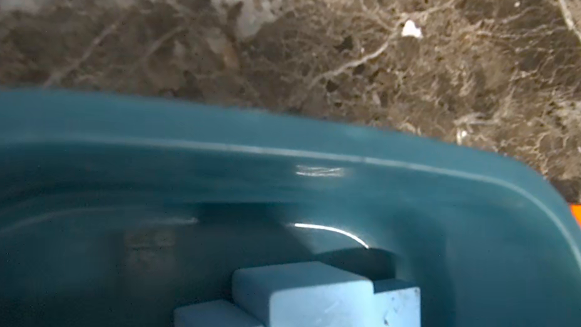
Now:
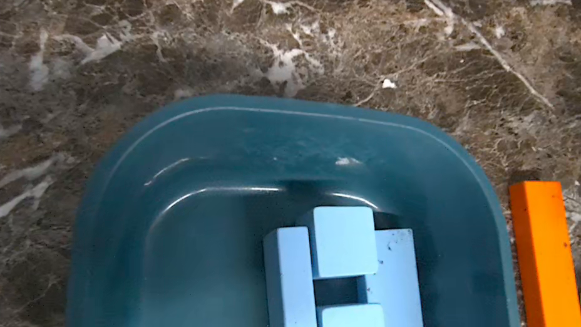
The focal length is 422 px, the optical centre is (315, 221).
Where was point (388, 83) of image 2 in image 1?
[411, 28]
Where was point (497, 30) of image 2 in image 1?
out of view
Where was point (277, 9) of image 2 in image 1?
out of view
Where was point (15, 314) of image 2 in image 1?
out of view
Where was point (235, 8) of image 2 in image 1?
out of view
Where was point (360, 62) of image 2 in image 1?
out of view
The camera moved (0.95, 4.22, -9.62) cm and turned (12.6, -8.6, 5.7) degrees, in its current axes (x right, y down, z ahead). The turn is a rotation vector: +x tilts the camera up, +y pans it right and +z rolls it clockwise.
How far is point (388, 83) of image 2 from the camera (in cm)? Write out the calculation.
In image 1: (411, 28)
Lens distortion: small, but non-square pixels can throw off triangulation
Depth ≈ 25.4 cm
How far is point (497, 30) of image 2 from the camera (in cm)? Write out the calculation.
In image 1: out of view, so can't triangulate
Depth ≈ 29.0 cm
